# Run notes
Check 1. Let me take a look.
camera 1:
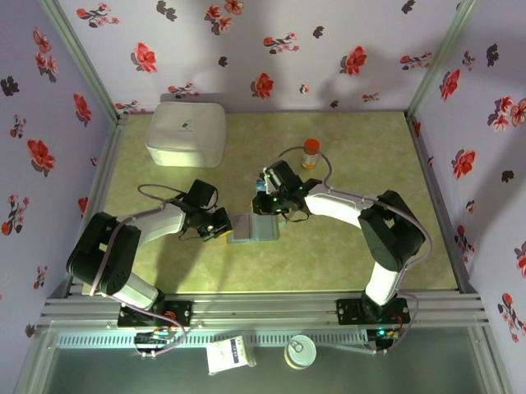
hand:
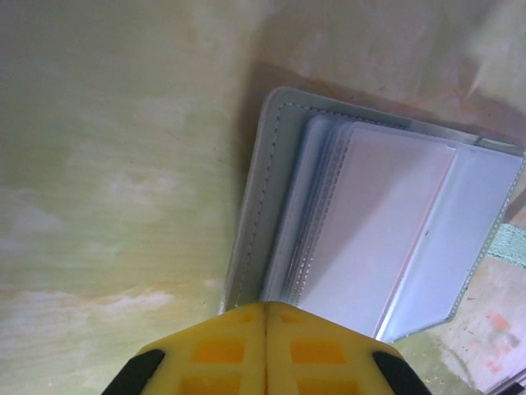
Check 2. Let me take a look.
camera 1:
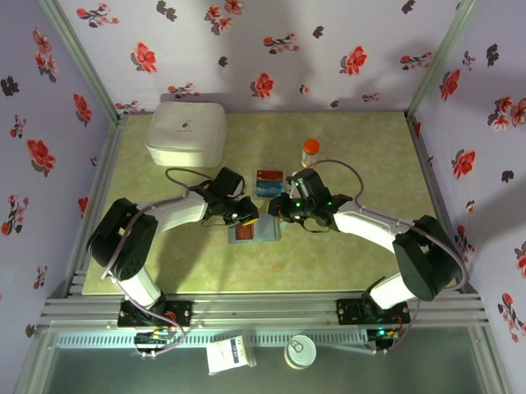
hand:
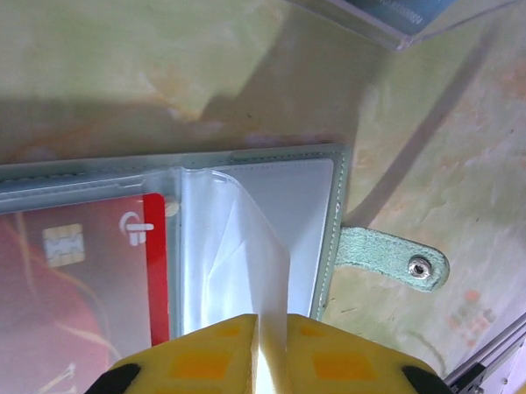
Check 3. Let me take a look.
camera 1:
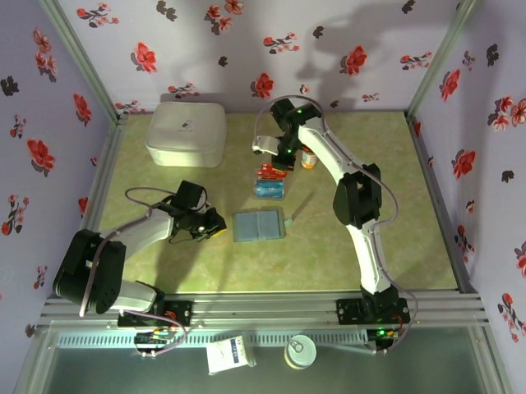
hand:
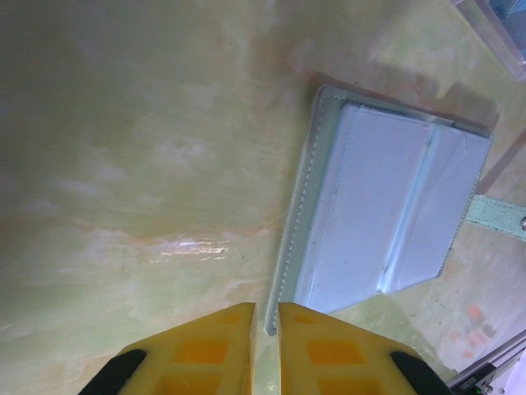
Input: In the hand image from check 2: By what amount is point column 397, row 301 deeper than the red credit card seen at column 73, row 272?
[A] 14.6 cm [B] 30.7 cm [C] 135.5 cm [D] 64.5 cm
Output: A
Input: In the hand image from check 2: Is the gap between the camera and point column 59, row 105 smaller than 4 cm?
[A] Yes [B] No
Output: B
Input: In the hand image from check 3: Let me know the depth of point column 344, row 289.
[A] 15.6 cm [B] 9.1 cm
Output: A
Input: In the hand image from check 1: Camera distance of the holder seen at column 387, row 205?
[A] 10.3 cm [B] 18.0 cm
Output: A
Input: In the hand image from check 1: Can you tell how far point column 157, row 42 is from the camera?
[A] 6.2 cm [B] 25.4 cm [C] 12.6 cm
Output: A
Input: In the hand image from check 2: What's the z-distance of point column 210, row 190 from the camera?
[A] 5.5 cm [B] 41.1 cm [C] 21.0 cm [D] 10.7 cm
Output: D
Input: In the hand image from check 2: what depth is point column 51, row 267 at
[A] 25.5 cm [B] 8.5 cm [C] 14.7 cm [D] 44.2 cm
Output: B
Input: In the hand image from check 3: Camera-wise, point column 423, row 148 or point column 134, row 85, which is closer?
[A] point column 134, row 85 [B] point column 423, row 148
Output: A
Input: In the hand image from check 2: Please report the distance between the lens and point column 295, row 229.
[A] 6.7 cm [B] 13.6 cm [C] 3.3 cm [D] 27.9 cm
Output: B
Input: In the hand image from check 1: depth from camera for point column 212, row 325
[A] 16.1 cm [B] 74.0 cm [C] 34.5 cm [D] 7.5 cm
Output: D
